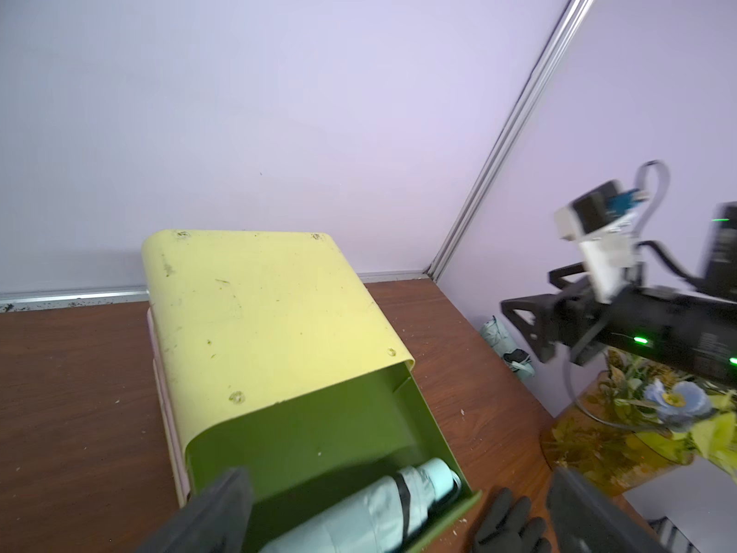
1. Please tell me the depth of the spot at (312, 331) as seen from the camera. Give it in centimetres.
27 cm.
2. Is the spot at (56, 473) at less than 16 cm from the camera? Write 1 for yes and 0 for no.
0
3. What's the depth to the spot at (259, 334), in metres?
0.25 m.
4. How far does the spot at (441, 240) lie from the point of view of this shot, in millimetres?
887 mm.
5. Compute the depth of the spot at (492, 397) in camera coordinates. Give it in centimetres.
61 cm.
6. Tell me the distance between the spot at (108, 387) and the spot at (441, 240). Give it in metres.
0.75 m.
